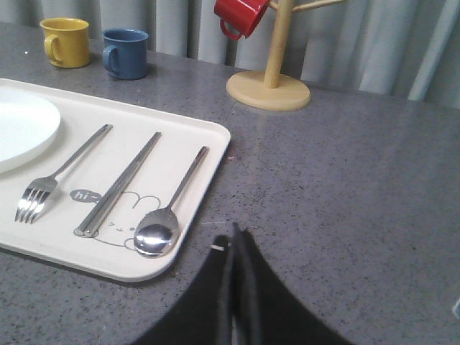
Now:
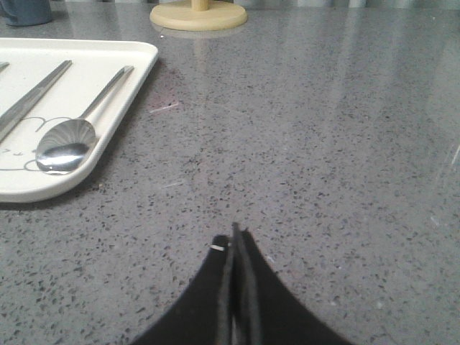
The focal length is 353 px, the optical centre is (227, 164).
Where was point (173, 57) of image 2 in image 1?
[241, 140]
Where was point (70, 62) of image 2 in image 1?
[160, 134]
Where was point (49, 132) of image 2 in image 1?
[145, 217]
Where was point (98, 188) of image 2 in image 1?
[174, 276]
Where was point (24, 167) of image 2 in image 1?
[124, 244]
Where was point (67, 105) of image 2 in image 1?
[155, 182]
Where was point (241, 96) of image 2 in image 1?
[292, 198]
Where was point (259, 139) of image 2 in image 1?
[301, 251]
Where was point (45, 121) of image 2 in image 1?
[140, 197]
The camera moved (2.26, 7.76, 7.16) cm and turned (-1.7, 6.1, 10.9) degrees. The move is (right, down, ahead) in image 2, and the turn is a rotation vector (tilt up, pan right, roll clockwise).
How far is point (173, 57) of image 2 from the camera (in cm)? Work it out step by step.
Same point in image 1: (241, 140)
Lens distortion: small
Without the rotation = (241, 140) rotated by (1.7, -6.1, -10.9) degrees = (198, 131)
Disparity in y = 131 - 57 = 74 px
Pixels from centre = 131 - 164 = -33 px
Depth = (focal length · move down - pixels from centre · move ahead) / disparity = (353 · 7.76 - (-33) · 7.16) / 74 = (2739.28 - (-236.28)) / 74 = 2975.56 / 74 = 40.2 cm
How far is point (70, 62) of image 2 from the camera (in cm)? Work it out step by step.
Same point in image 1: (160, 134)
Lens distortion: small
Without the rotation = (160, 134) rotated by (1.7, -6.1, -10.9) degrees = (114, 140)
Disparity in y = 140 - 62 = 78 px
Pixels from centre = 140 - 164 = -24 px
Depth = (focal length · move down - pixels from centre · move ahead) / disparity = (353 · 7.76 - (-24) · 7.16) / 78 = (2739.28 - (-171.84)) / 78 = 2911.12 / 78 = 37.3 cm
